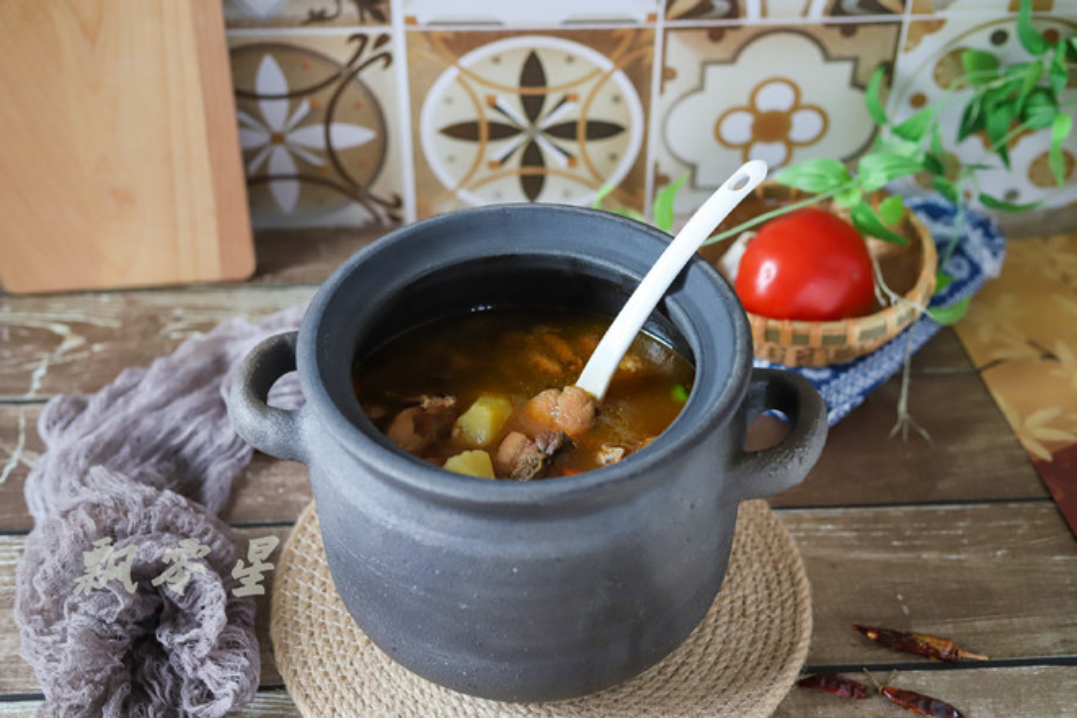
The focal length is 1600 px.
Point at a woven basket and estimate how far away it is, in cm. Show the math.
Location: (852, 330)
Opposite edges: (748, 312), (934, 279)
Apparent span = sqrt((934 - 748)^2 + (312 - 279)^2) = 189 px
True span: about 11.1 cm
Distance = focal length * true span / apparent span = 1600 * 11.1 / 189 = 94.0 cm
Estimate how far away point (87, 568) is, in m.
0.802
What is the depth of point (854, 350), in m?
0.941
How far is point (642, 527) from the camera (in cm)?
67.9
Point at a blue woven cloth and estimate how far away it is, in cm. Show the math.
Location: (893, 354)
Opposite edges: (828, 420), (988, 217)
Apparent span = sqrt((988 - 828)^2 + (420 - 217)^2) = 258 px
True span: about 16.5 cm
Distance = focal length * true span / apparent span = 1600 * 16.5 / 258 = 102.3 cm
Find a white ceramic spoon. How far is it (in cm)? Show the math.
Location: (664, 276)
Opposite edges: (581, 387), (753, 160)
Apparent span = sqrt((753 - 581)^2 + (387 - 160)^2) = 285 px
True span: about 13.3 cm
Distance = focal length * true span / apparent span = 1600 * 13.3 / 285 = 74.7 cm
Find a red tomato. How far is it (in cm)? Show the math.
Location: (806, 270)
Opposite edges: (738, 270), (870, 270)
Apparent span = 870 - 738 = 132 px
True span: about 7.9 cm
Distance = focal length * true span / apparent span = 1600 * 7.9 / 132 = 95.8 cm
